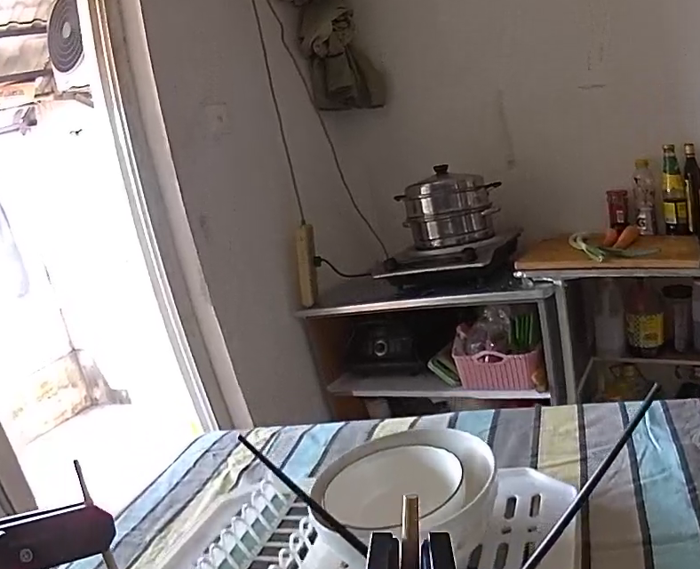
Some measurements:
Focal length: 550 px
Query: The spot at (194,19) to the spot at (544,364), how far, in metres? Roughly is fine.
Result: around 1.29 m
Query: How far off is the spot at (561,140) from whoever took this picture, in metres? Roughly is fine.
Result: around 1.51 m
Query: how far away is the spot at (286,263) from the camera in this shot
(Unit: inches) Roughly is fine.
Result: around 61 in
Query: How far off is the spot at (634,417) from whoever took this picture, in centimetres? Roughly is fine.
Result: around 52 cm
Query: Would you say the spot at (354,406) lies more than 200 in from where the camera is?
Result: no
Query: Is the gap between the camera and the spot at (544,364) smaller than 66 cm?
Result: no
